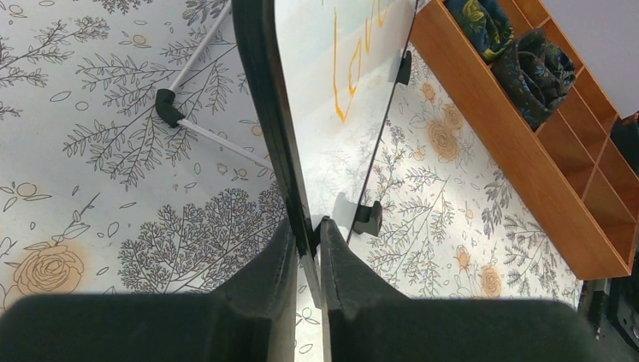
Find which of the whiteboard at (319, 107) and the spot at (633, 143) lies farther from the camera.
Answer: the spot at (633, 143)
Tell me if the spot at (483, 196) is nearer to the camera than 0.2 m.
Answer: nope
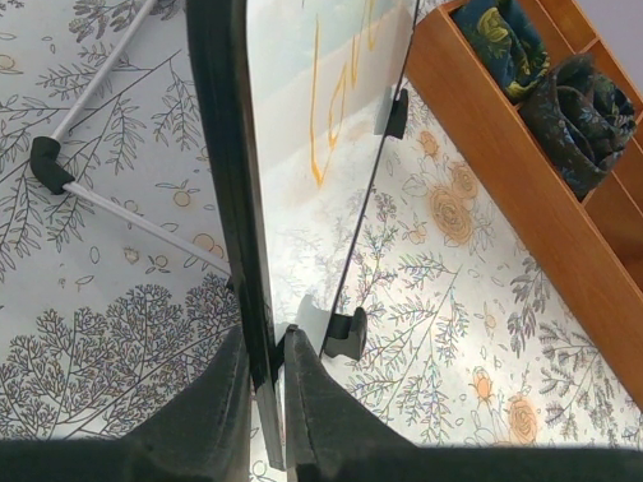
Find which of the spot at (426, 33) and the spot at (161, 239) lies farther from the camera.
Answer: the spot at (426, 33)
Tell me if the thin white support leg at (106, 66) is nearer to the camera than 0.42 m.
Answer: yep
